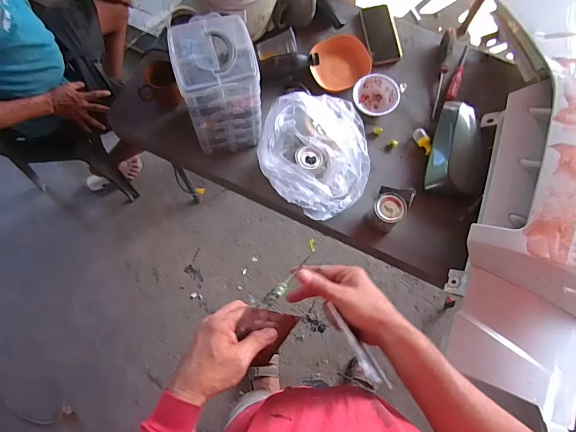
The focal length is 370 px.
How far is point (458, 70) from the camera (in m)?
0.901
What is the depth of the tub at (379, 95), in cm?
90.0
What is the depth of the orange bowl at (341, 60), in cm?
92.7
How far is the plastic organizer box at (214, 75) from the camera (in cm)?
78.6
